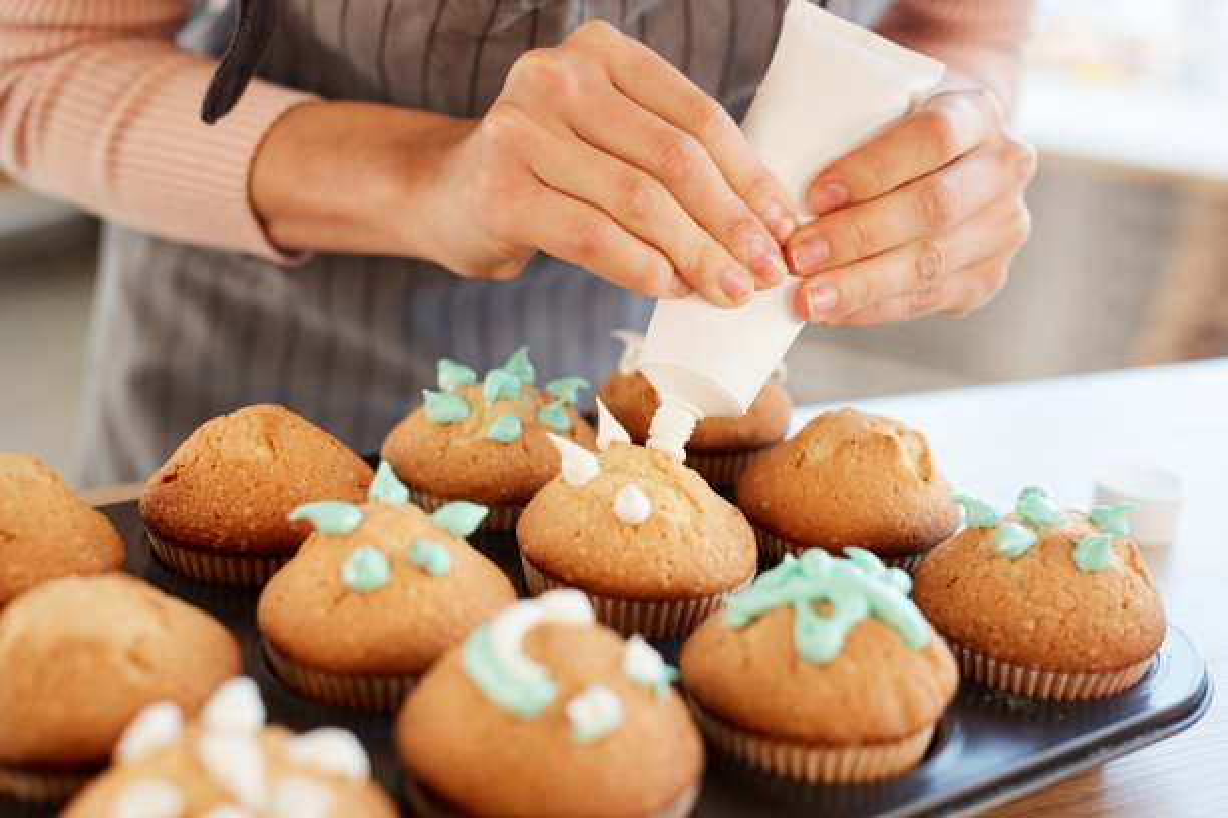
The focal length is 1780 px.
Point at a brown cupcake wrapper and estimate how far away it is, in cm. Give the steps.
Position in the image: (815, 752)
Endpoints: (701, 728), (917, 762)
Apparent size = sqrt((917 - 701)^2 + (762 - 728)^2) = 219 px
Actual size ≈ 5.6 cm
Distance = focal length * actual size / apparent size = 1780 * 5.6 / 219 = 45.5 cm
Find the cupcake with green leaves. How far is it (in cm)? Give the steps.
Position in the image: (376, 596)
Endpoints: (273, 670), (484, 516)
Apparent size = sqrt((484 - 273)^2 + (670 - 516)^2) = 261 px
Actual size ≈ 6.9 cm
Distance = focal length * actual size / apparent size = 1780 * 6.9 / 261 = 47.1 cm
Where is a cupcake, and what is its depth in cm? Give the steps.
Position in the image: (821, 672)
Endpoints: (683, 670), (958, 674)
Apparent size = sqrt((958 - 683)^2 + (674 - 670)^2) = 275 px
Actual size ≈ 7.1 cm
Distance = focal length * actual size / apparent size = 1780 * 7.1 / 275 = 46.0 cm
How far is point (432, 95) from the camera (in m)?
0.667
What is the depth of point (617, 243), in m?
0.507
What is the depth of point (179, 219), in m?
0.665
